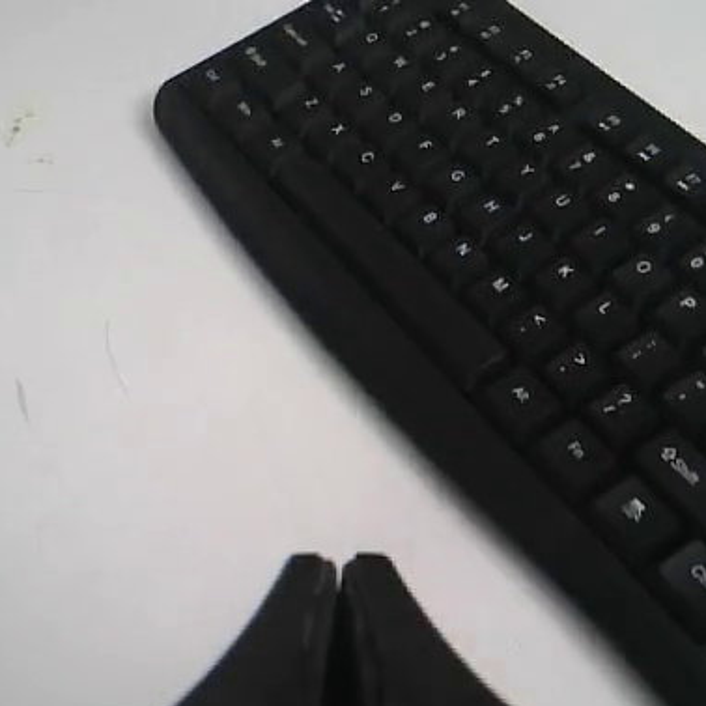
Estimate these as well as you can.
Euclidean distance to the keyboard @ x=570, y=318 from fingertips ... 20 cm.
